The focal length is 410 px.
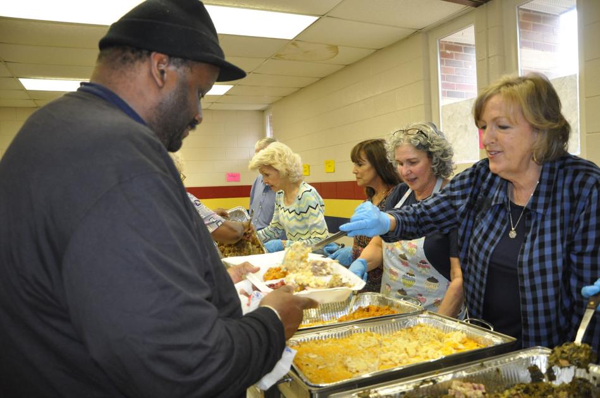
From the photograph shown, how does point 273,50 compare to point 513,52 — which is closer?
point 513,52

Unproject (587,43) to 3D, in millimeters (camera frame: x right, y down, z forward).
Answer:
(1999, -1079, 2879)

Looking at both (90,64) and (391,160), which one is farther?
(90,64)

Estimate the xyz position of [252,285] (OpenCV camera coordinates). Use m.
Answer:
(-0.21, 0.39, 1.85)

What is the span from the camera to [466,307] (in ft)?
6.16

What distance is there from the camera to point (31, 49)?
4.39 meters

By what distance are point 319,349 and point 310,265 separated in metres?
0.45

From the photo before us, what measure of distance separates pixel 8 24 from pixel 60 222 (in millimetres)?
3988

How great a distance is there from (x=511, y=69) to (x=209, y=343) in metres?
3.57

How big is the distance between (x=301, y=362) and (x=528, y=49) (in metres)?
3.20

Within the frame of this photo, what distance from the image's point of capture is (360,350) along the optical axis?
1629mm

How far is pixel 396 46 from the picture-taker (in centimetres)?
465

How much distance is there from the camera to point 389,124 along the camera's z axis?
15.7ft

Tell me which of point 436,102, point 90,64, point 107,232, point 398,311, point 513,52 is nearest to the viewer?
point 107,232

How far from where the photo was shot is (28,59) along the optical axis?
185 inches

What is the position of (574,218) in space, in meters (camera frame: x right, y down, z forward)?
(1.00, 0.07, 1.51)

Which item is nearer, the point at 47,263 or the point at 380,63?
the point at 47,263

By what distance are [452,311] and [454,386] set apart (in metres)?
0.89

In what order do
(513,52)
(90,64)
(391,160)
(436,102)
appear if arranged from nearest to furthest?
(391,160) < (513,52) < (436,102) < (90,64)

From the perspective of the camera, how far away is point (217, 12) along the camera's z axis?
3639 mm

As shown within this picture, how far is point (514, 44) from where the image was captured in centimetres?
343

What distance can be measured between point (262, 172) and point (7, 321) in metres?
3.09

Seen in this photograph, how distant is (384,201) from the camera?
292cm
